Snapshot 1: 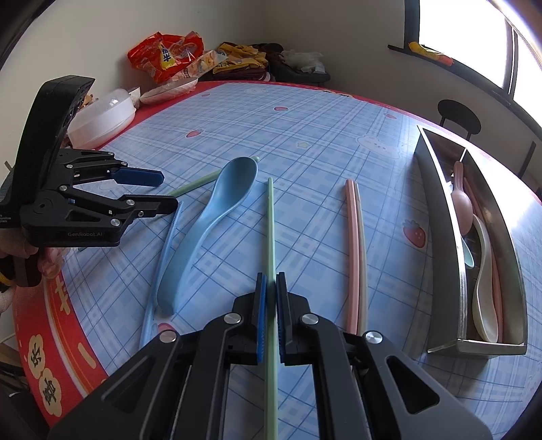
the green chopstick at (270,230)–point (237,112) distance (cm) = 28.3
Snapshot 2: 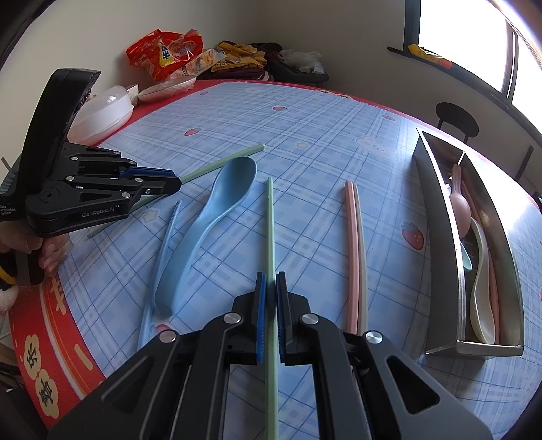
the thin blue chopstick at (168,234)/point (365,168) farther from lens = point (365,168)
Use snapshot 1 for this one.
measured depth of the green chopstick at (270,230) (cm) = 15.8
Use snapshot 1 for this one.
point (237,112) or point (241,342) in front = point (241,342)
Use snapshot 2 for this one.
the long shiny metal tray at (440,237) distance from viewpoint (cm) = 12.3
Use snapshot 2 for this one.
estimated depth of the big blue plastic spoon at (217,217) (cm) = 15.4
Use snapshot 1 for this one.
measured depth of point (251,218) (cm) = 17.1
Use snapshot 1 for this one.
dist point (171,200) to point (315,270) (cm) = 13.5
